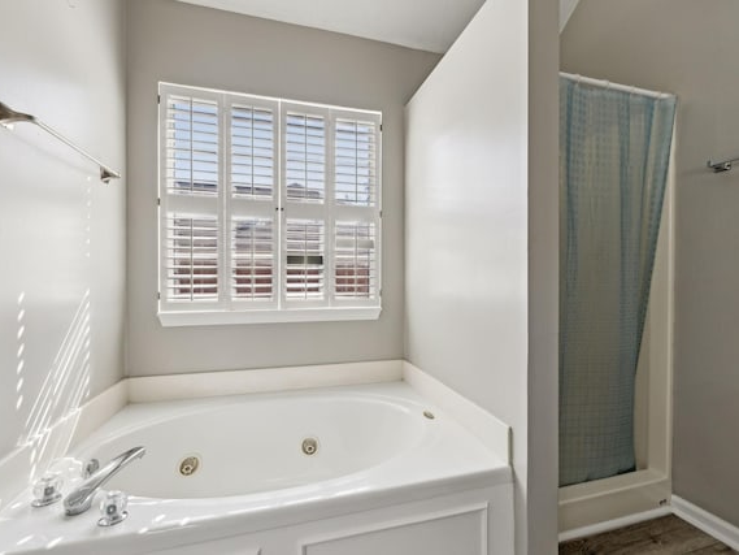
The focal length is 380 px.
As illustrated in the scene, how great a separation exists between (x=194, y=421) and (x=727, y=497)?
247 cm

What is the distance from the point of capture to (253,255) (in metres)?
2.11

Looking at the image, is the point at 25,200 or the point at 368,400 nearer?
the point at 25,200

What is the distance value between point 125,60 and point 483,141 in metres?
1.83

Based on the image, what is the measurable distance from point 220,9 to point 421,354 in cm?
215

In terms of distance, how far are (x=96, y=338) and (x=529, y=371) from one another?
68.9 inches

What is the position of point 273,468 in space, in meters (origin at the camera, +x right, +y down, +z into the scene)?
(-0.48, 0.96, 1.92)

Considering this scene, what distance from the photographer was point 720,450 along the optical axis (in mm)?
1680

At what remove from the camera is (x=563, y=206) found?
1691 mm

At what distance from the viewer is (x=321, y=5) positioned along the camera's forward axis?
2068mm

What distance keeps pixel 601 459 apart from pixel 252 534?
1.63 meters

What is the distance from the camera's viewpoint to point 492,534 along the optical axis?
1246mm

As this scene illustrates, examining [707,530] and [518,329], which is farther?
[707,530]

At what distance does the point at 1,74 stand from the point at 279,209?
119 cm

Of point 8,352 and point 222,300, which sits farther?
point 222,300

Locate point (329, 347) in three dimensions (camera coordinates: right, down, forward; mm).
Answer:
(-233, 415, 2243)

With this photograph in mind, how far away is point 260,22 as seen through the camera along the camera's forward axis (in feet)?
6.94

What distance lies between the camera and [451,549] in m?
1.21

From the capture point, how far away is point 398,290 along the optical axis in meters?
2.34

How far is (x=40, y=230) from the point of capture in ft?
4.20

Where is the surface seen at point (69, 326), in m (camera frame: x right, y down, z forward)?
(-1.12, 0.18, 1.45)
